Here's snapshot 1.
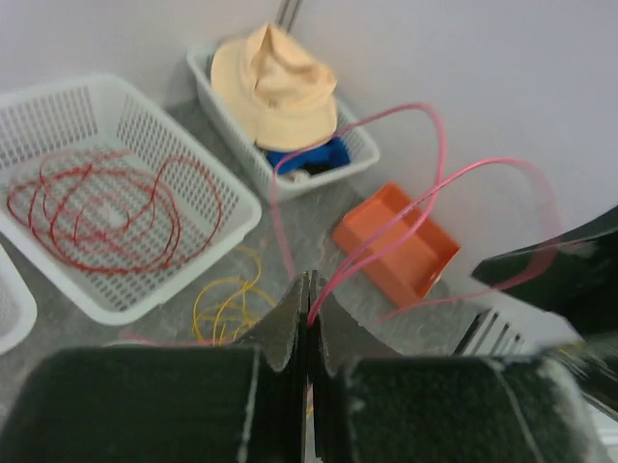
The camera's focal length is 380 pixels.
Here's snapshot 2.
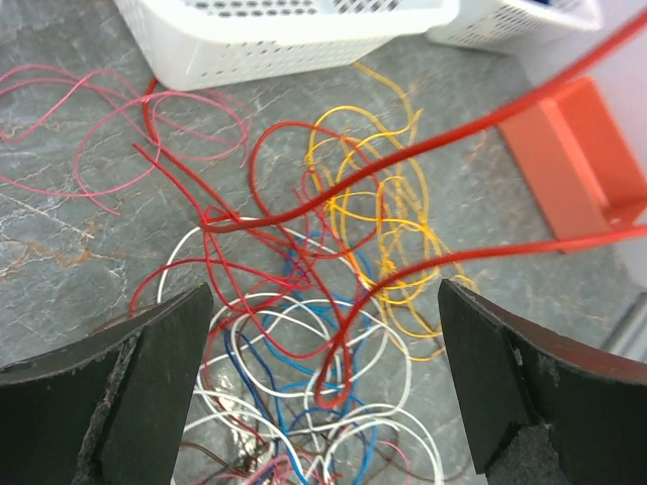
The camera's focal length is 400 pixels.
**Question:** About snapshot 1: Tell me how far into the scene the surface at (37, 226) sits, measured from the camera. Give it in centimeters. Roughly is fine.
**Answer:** I'd estimate 51 centimeters.

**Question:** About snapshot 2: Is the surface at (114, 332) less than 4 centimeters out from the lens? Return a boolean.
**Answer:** False

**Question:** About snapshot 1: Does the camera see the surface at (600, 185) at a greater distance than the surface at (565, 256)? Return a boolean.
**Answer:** True

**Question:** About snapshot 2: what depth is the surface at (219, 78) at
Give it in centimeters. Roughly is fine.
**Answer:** About 28 centimeters.

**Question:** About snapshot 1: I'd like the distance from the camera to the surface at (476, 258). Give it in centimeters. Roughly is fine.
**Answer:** About 76 centimeters from the camera.

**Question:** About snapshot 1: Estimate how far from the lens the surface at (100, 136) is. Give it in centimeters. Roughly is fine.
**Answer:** About 62 centimeters from the camera.

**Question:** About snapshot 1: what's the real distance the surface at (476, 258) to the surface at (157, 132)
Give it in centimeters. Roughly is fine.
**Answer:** About 63 centimeters, straight-line.

